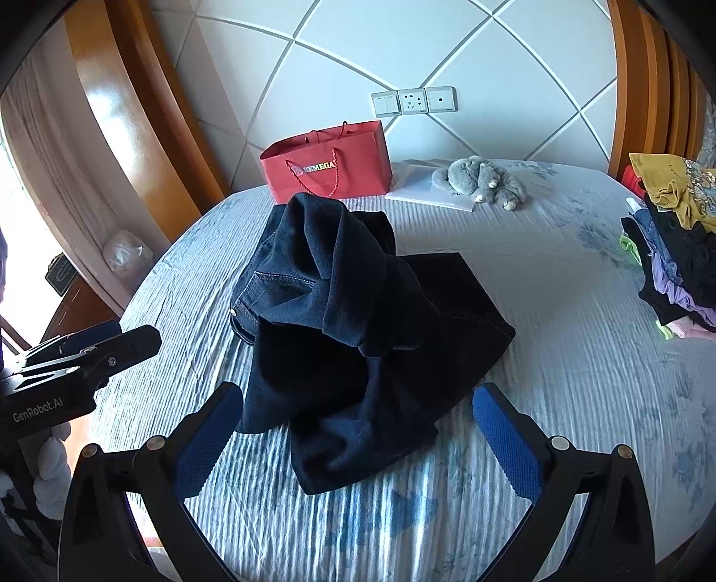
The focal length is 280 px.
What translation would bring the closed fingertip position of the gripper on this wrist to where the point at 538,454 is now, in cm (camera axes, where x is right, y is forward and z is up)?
(5.3, -7.0, -0.8)

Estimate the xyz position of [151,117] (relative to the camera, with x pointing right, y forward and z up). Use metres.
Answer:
(-0.700, 0.589, 0.646)

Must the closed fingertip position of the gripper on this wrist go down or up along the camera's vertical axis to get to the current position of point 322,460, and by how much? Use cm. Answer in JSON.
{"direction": "down", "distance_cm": 10.7}

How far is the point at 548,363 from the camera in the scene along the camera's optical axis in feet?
0.805

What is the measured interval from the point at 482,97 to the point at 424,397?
81.9 centimetres

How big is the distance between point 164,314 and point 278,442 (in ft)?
1.325

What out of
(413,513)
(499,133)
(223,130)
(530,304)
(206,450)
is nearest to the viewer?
(206,450)

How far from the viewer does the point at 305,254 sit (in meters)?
0.227

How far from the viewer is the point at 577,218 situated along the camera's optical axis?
0.366 meters

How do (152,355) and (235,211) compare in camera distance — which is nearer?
(152,355)

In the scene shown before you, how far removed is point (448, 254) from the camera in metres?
0.356

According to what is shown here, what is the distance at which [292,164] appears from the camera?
0.498 meters

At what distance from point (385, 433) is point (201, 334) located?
1.152 ft

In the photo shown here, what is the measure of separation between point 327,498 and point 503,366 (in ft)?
0.752

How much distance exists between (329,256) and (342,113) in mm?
741

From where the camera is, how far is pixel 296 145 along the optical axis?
0.569m

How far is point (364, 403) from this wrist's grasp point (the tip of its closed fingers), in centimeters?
12.3

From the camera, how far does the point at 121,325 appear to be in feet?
1.713

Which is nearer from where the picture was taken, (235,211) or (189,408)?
(189,408)

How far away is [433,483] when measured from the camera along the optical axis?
21.1 centimetres

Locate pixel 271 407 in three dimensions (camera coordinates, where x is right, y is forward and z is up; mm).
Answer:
(-82, 253, -102)

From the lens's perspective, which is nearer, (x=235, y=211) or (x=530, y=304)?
(x=530, y=304)

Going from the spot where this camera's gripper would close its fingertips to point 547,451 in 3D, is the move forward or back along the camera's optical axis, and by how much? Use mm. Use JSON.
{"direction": "back", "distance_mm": 70}

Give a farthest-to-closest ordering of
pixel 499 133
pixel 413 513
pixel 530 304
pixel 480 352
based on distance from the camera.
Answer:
pixel 499 133 > pixel 530 304 > pixel 480 352 > pixel 413 513

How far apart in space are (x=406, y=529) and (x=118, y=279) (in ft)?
5.289

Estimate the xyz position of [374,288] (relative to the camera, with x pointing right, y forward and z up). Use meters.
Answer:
(0.014, 0.193, 0.011)

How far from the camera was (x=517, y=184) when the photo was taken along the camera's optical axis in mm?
399
